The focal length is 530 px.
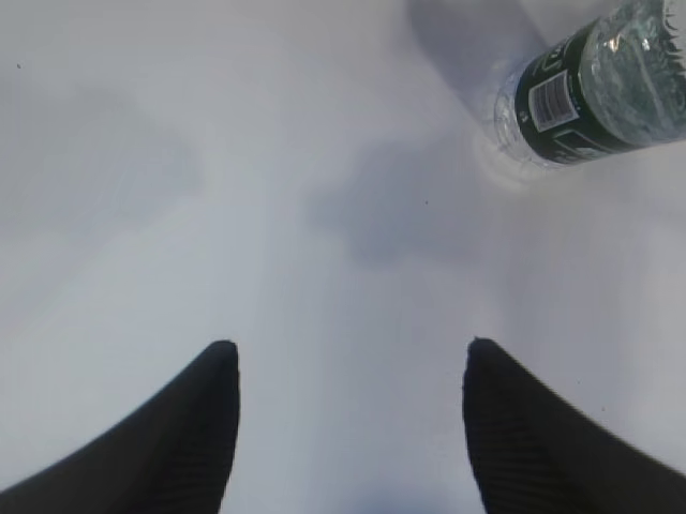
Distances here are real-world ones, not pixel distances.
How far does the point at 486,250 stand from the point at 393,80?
0.10 metres

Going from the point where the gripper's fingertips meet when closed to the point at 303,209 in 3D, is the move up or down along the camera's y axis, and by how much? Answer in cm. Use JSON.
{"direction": "up", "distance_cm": 4.7}

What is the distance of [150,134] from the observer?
0.25 metres

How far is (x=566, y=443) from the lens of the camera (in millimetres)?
78

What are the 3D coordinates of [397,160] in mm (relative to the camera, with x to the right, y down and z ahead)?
(28, -42, 275)

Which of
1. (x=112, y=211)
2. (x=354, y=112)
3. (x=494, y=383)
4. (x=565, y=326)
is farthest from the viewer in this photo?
(x=565, y=326)

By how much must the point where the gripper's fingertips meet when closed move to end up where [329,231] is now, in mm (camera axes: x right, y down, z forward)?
(-9, -36, 148)

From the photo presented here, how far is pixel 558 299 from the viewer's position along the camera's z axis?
0.29 meters

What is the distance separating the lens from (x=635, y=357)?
0.998ft

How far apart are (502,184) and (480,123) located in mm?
35

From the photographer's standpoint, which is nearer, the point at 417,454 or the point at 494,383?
the point at 494,383

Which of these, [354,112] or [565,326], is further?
[565,326]

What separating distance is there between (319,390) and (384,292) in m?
0.06

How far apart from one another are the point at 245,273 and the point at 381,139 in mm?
97

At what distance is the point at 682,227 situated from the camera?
0.31 m

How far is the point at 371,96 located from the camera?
0.27 meters

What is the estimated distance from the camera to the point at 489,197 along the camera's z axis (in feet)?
0.94

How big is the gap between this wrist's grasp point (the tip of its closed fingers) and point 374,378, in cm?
16.0

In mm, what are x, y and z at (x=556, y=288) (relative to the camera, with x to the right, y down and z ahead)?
(119, 27, 294)

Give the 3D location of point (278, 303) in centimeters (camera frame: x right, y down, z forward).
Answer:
(-3.3, 3.2, 26.4)

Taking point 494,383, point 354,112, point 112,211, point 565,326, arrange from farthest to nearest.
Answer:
point 565,326 → point 354,112 → point 112,211 → point 494,383

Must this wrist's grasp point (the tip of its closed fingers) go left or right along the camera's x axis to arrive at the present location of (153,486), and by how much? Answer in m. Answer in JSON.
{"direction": "left", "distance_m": 0.027}

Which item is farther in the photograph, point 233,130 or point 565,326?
point 565,326

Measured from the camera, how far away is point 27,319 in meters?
0.24

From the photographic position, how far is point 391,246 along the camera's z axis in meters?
0.28

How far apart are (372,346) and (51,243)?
161mm

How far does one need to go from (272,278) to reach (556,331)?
0.16 m
